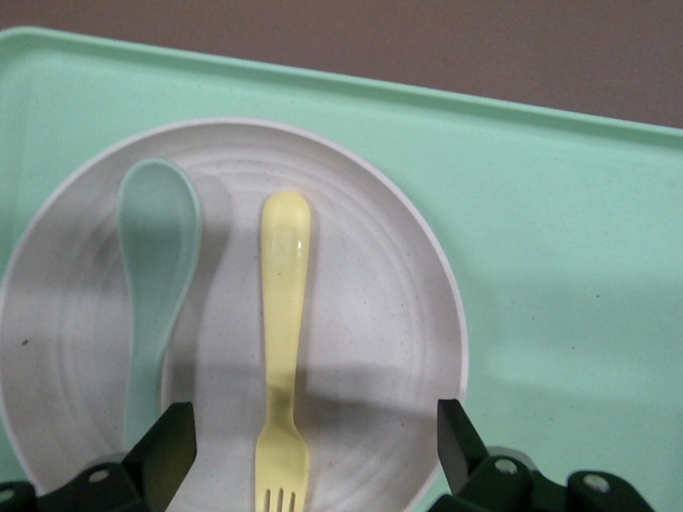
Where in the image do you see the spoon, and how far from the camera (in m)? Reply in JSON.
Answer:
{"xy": [155, 276], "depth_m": 0.174}

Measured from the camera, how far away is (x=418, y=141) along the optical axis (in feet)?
0.623

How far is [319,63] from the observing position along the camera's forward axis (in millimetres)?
192

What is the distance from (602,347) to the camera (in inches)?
7.51

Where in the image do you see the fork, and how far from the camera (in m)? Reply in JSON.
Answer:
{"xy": [283, 352], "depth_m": 0.184}

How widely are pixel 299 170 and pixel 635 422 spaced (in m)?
0.195

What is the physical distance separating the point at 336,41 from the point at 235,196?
0.285 ft

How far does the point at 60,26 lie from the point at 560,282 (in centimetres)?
26.4

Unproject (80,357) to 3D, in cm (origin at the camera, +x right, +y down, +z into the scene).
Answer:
(-12.0, 4.6, 18.7)

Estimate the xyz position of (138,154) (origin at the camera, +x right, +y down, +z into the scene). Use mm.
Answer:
(-85, -43, 169)

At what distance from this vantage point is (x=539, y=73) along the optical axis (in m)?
0.190

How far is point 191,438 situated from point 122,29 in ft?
0.611

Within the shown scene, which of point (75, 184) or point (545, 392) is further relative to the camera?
point (545, 392)

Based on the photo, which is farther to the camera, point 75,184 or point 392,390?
point 392,390

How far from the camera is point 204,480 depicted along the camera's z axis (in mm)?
196

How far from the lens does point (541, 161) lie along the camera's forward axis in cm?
18.9

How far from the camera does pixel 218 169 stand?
0.180m

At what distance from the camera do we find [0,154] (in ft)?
0.636

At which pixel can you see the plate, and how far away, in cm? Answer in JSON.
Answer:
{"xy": [395, 319], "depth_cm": 19.2}
